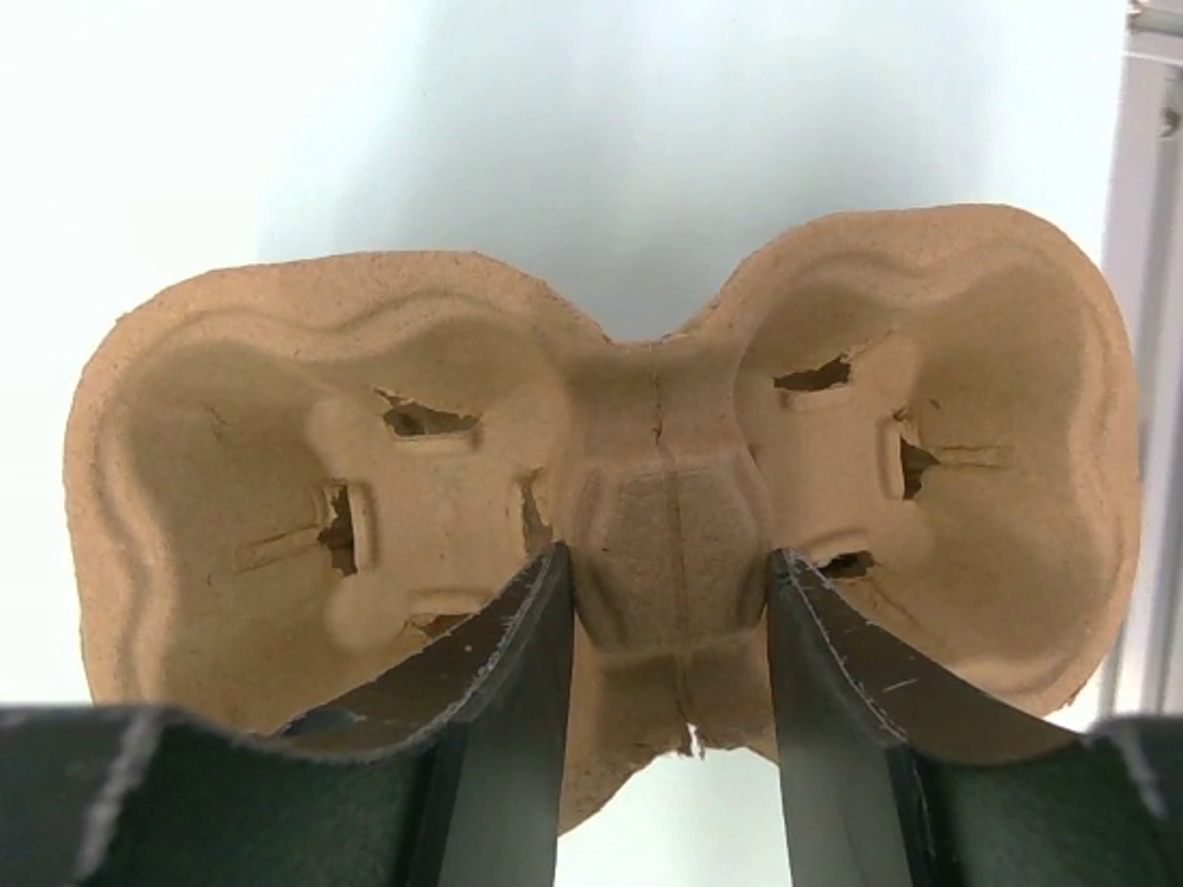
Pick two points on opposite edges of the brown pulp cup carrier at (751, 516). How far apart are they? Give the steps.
Real size ≈ 19.2 cm
Edges: (79, 572), (1136, 484)
Size in the image = sqrt((1136 - 79)^2 + (572 - 484)^2) = 1061 px
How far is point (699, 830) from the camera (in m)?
0.262
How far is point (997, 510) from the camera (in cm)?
17.8
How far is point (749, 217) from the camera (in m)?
0.263
